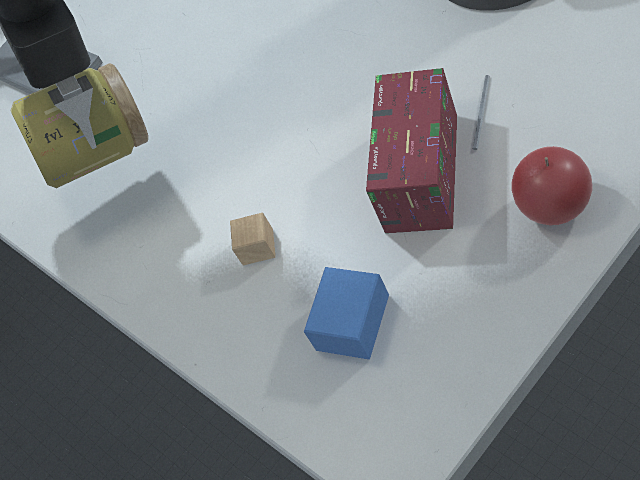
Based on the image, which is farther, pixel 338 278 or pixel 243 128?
pixel 243 128

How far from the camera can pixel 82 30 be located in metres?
1.25

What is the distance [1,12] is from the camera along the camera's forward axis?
0.88m

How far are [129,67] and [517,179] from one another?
0.48m

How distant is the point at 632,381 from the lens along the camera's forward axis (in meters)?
1.70

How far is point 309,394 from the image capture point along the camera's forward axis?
0.94m

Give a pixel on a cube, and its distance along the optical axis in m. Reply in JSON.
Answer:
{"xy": [252, 239], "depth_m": 0.998}

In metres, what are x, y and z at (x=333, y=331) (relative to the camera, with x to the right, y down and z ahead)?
(0.011, 0.075, 0.916)

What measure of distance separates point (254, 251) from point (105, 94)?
191mm

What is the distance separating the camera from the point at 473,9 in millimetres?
1107

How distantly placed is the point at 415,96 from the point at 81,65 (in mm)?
287

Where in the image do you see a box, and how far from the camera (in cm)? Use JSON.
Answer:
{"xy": [412, 152], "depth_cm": 94.8}

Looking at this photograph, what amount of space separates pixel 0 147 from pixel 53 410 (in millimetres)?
884

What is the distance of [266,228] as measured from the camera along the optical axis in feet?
3.31

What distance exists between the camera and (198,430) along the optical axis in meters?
1.87

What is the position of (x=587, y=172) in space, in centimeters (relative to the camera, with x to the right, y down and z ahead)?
(22.1, -5.6, 92.2)

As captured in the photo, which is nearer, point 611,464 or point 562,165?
point 562,165

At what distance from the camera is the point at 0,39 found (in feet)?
4.22

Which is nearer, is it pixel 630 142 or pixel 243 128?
pixel 630 142
